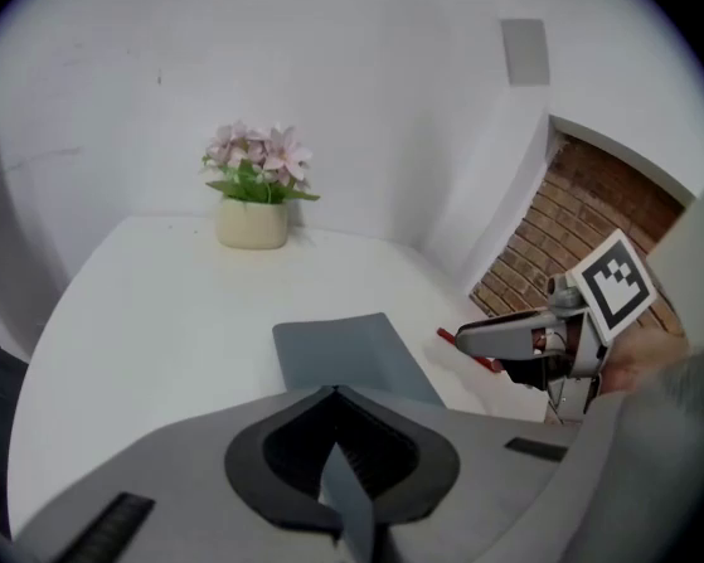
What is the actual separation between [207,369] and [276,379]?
66 mm

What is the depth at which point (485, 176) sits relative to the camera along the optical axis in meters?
0.55

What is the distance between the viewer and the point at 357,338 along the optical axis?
0.745 ft

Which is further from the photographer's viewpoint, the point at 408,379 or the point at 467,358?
the point at 467,358

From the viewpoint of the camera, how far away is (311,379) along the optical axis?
0.523 feet

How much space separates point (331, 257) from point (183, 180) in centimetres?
34.6

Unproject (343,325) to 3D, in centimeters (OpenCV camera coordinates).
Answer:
(-1.1, 5.6, 23.6)

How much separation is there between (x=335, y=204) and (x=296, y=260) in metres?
0.22

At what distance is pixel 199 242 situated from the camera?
0.26 metres

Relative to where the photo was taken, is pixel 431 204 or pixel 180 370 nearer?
pixel 180 370

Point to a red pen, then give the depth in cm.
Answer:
(450,338), 30.5 cm

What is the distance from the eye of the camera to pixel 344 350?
203mm

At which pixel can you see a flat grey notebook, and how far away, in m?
[340, 350], 0.200 m

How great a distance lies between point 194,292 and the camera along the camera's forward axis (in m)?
0.19

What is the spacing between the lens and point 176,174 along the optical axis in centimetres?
25.5

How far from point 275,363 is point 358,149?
0.46 meters

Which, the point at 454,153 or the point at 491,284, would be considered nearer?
the point at 454,153

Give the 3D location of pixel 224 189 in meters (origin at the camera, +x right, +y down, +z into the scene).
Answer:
(-0.188, -0.141, 0.234)

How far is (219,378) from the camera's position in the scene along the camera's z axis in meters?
0.13
